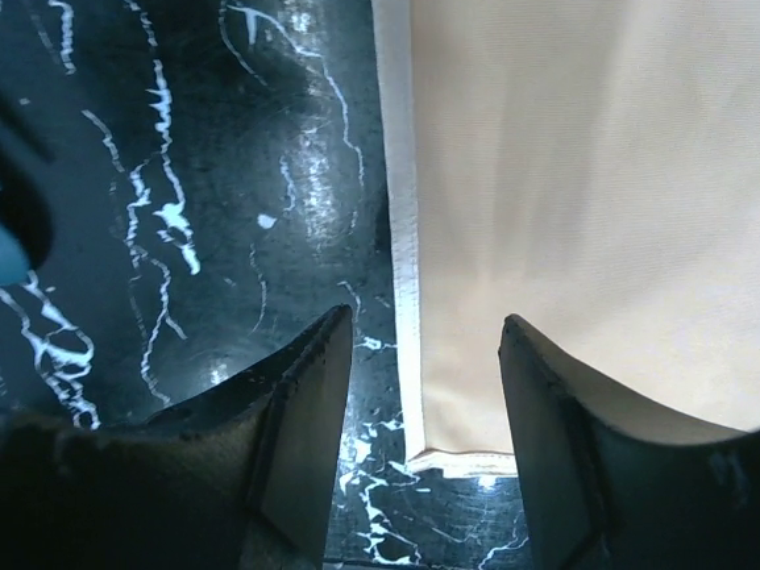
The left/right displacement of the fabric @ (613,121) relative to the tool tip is 5 cm to the right.
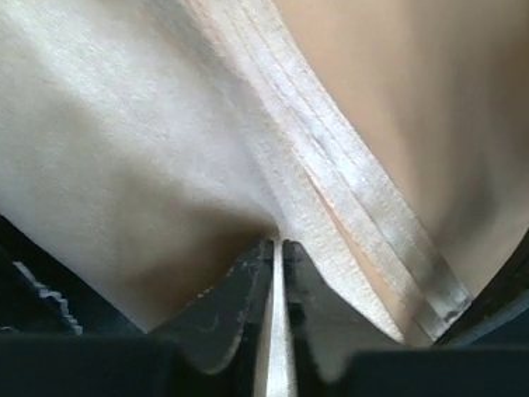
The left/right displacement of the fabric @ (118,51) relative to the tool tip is 3 cm to the left.
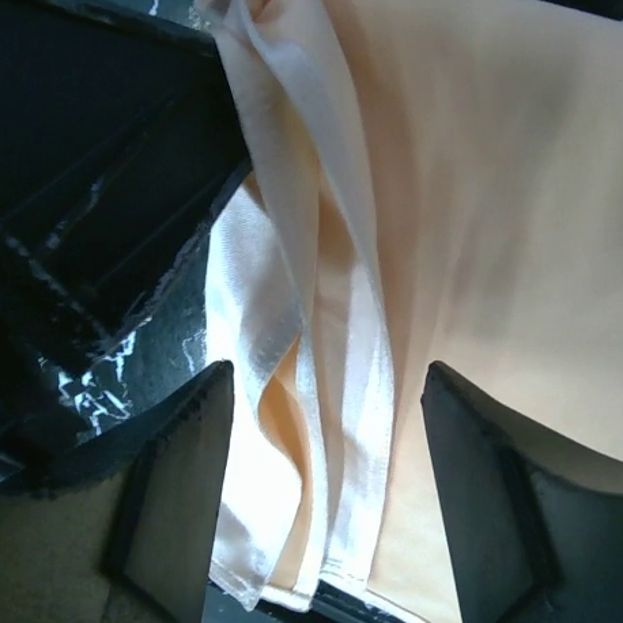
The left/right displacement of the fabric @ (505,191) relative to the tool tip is 5 cm to the right.
